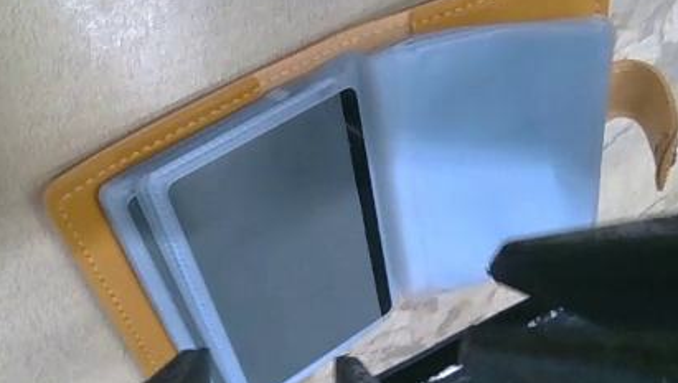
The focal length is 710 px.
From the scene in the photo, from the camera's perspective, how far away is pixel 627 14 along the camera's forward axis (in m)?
0.242

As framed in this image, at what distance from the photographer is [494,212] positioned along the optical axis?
0.745 ft

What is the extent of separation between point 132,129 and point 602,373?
115 mm

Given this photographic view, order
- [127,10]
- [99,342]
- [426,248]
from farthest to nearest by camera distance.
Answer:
[426,248] → [99,342] → [127,10]

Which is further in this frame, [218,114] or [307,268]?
[307,268]

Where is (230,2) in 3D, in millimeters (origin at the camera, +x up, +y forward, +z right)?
(43, 164, -25)

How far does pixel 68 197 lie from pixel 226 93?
4.4cm

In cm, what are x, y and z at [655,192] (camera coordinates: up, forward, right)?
(-0.1, 31.2, 13.6)

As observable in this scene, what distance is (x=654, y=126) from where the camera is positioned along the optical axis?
0.745ft

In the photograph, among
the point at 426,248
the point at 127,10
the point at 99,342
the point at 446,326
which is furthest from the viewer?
the point at 446,326

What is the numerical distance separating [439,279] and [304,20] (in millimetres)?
104

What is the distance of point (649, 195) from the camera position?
1.016ft

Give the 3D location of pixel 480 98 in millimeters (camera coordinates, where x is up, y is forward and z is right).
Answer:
(25, 199, 39)

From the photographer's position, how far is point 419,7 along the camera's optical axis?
18.8 centimetres

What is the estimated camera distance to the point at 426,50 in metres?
0.186

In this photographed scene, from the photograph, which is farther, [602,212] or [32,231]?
[602,212]

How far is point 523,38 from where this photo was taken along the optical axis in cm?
18.9

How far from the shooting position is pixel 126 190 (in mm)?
160

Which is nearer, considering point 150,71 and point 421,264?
point 150,71

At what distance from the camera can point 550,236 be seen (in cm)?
16.6

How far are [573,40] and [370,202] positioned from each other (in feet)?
0.223

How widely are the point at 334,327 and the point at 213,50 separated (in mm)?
96

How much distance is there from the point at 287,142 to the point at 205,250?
3.4 cm
